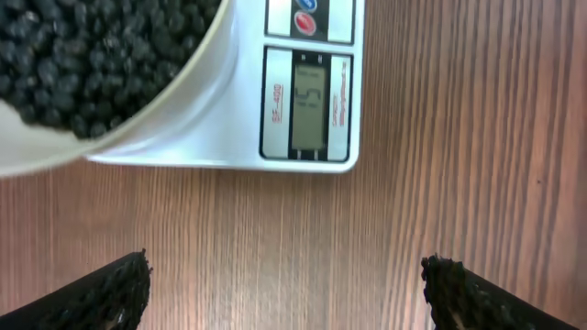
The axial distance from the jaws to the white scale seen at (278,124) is 0.099m.
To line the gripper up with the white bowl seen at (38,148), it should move 0.110m to the left and 0.023m up.
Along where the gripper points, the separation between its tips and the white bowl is 0.046m.
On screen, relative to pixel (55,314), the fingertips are higher.
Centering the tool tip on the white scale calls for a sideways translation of 0.009m to the left.
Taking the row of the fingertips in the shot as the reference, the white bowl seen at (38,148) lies above it.
